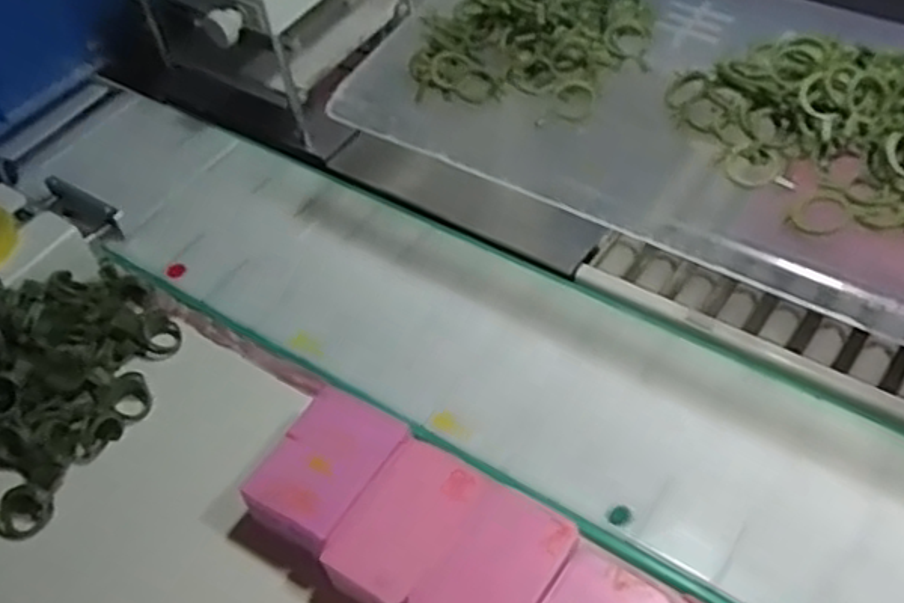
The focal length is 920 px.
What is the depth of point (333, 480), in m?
0.41
